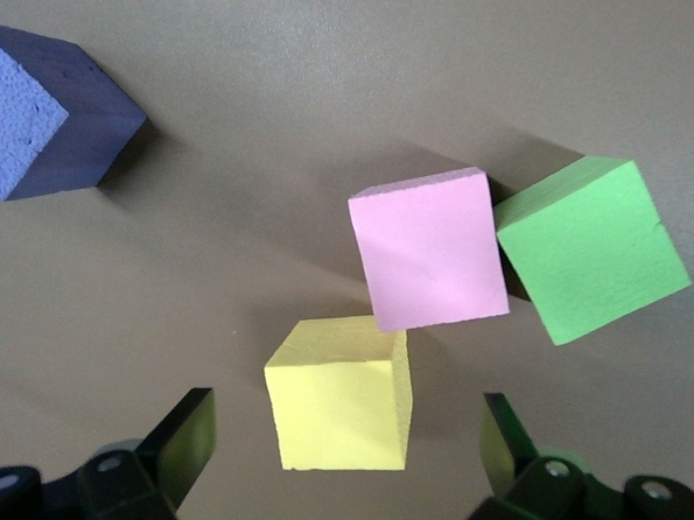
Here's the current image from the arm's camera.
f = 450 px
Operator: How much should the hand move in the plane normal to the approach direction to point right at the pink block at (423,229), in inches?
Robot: It's 1.2 in to the right and 2.6 in up in the gripper's frame.
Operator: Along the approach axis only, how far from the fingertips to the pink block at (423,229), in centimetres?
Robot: I'd say 3.7 cm.
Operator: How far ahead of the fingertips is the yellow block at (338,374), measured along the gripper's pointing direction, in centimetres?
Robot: 5.2 cm forward.
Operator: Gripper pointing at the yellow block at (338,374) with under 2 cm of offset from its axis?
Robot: Yes.
